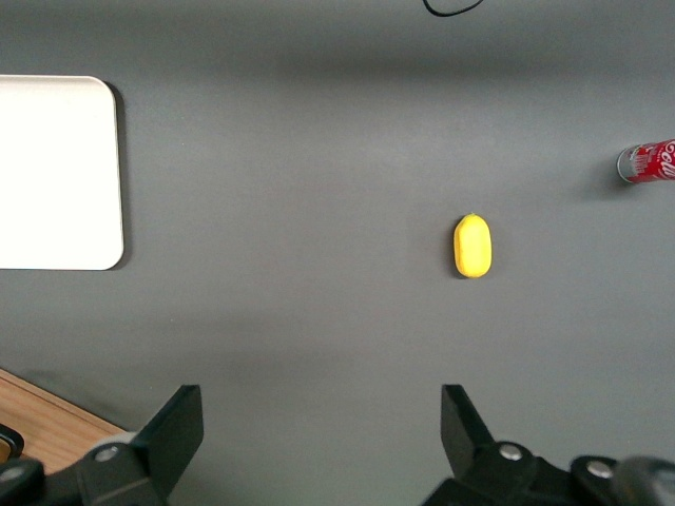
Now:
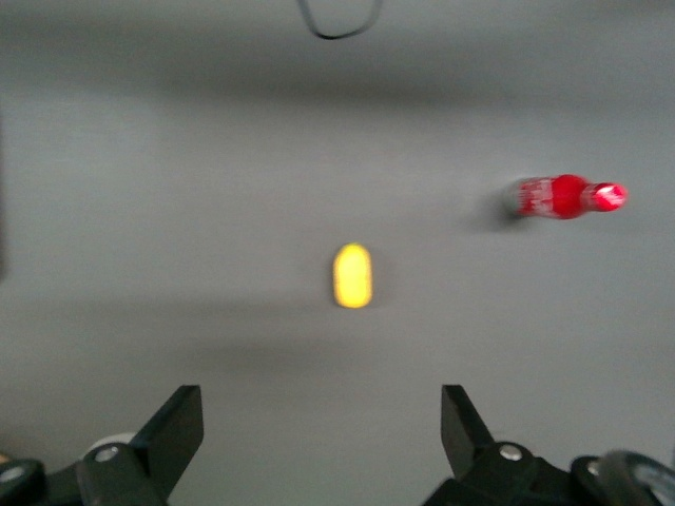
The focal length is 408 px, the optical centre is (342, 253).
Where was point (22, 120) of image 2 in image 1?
[148, 107]
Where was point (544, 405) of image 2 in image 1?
[659, 371]
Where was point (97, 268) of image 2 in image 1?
[218, 249]
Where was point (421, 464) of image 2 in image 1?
[536, 434]
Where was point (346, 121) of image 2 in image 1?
[460, 96]
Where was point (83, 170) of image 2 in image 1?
[205, 153]
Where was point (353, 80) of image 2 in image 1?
[467, 55]
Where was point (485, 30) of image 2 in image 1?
out of view
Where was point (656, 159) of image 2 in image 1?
out of view
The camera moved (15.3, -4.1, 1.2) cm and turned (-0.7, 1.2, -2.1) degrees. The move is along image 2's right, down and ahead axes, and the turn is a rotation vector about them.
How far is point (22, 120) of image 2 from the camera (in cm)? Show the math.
Same point in image 1: (148, 107)
Lens distortion: small
Corrected for the turn = (148, 107) rotated by (0.7, -1.2, 2.1) degrees = (142, 93)
Shift in x = 142 − 22 = 120 px
Pixels from centre = 142 − 342 = -200 px
Depth = (focal length × move right − pixels from centre × move ahead) ÷ shift = (408 × 15.3 − (-200) × 1.2) ÷ 120 = (6242.4 − (-240)) ÷ 120 = 6482.4 ÷ 120 = 54.0 cm
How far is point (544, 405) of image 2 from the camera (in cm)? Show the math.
Same point in image 1: (659, 371)
Lens distortion: small
Corrected for the turn = (659, 371) rotated by (0.7, -1.2, 2.1) degrees = (640, 375)
Shift in x = 640 − 544 = 96 px
Pixels from centre = 640 − 342 = 298 px
Depth = (focal length × move right − pixels from centre × move ahead) ÷ shift = (408 × 15.3 − 298 × 1.2) ÷ 96 = (6242.4 − 357.6) ÷ 96 = 5884.8 ÷ 96 = 61.3 cm
